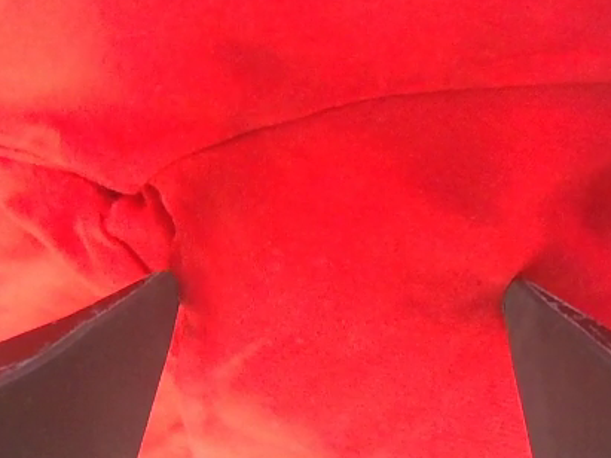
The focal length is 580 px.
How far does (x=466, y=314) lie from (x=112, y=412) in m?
0.086

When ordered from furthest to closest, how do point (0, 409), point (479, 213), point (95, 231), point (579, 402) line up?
point (95, 231) → point (479, 213) → point (579, 402) → point (0, 409)

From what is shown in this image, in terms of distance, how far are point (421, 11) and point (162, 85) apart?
0.063m

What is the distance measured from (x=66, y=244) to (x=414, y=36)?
11.4cm

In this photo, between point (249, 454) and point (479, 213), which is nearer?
point (479, 213)

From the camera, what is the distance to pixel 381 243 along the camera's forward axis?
0.473ft

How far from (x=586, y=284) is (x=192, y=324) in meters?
0.106

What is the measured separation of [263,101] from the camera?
13.8cm

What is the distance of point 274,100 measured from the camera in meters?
0.138

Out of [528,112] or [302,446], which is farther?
[302,446]

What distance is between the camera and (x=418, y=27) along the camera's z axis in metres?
0.121

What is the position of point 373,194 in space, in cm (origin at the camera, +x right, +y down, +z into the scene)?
(1.7, -0.8, 13.9)

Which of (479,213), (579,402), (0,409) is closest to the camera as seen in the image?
(0,409)

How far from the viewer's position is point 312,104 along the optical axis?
5.37 inches

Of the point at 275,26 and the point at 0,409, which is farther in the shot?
the point at 275,26

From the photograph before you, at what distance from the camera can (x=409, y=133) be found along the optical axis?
13.1 cm

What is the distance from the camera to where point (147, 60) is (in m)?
0.139

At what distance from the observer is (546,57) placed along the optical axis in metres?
0.116

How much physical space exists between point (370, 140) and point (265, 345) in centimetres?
6.6

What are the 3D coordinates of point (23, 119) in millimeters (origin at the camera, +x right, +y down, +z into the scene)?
(-74, -29, 158)

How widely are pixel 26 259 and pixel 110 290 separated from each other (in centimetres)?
3.3

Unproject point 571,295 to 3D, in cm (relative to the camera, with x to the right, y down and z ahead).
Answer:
(6.5, 1.6, 13.6)

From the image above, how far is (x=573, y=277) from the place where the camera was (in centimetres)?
13.5
